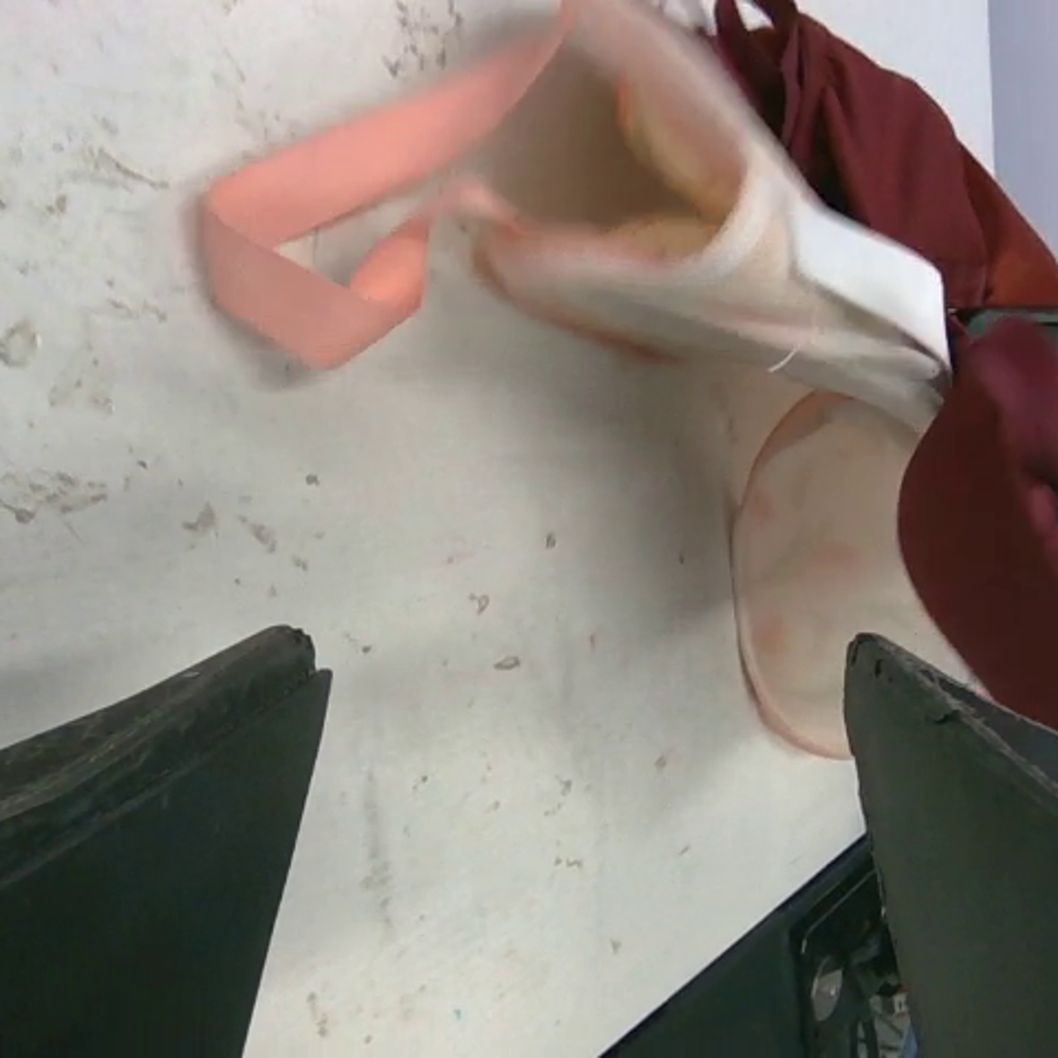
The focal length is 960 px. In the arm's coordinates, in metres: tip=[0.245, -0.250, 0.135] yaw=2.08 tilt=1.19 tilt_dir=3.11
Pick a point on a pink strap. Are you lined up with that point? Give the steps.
Pink strap: pixel (358, 164)
Spot straight below the gripper: (177, 619)
Gap right in the image ≈ 0.043 m
Gap up in the image ≈ 0.124 m
Image right, in the arm's axes = (cos(yaw), sin(yaw)) = (cos(2.08), sin(2.08)) = (-0.487, 0.873)
Image up, in the arm's axes = (-sin(yaw), cos(yaw)) = (-0.873, -0.487)
Move = gap right × image right + gap up × image up = 0.043 × (-0.487, 0.873) + 0.124 × (-0.873, -0.487) = (-0.129, -0.023) m
New position = tip + move = (0.245, -0.250) + (-0.129, -0.023) = (0.116, -0.273) m
Length of the move = √((-0.129)² + (-0.023)²) = 0.131 m
Lined up (within 0.02 m)? 0.131 ≥ 0.02, so no
